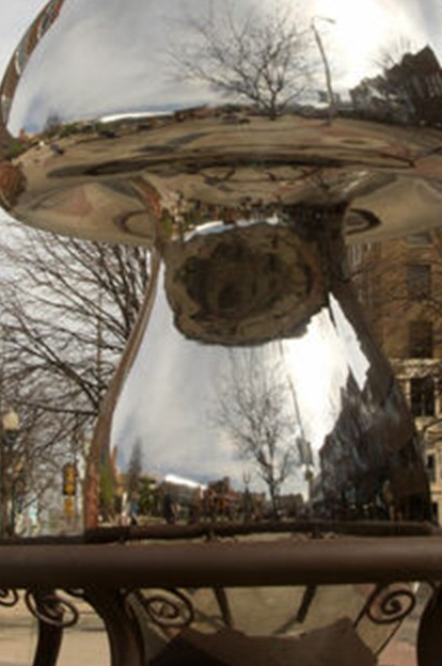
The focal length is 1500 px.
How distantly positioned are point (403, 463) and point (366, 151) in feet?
2.81

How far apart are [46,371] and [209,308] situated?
67.9ft

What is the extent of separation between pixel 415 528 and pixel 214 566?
94cm

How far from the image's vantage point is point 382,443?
405 centimetres

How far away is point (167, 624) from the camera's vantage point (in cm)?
388

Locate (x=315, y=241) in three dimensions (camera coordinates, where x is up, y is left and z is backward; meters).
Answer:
(0.26, -0.27, -4.25)

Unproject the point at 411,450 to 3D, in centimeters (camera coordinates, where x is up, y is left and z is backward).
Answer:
(-33, -53, -417)

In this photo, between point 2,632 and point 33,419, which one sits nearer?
point 2,632

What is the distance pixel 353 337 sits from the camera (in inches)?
164

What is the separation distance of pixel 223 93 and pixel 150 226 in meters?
0.95

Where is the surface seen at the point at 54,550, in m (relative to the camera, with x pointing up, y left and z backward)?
(-0.48, 0.37, -3.31)

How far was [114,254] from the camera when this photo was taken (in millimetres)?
22753

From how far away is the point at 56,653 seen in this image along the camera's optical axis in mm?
4886

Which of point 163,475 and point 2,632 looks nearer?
point 163,475

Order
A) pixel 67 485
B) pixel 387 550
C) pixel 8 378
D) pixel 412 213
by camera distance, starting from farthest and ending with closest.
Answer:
pixel 67 485 > pixel 8 378 > pixel 412 213 > pixel 387 550

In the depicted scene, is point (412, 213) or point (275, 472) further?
point (412, 213)

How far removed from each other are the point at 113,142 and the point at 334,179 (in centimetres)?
64

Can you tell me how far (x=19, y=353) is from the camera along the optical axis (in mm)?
24954

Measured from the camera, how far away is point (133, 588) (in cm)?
326

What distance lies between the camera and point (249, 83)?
386 centimetres

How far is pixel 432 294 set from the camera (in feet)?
122

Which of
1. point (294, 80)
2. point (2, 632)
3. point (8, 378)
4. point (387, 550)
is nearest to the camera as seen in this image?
point (387, 550)

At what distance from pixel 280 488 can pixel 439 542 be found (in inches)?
27.5
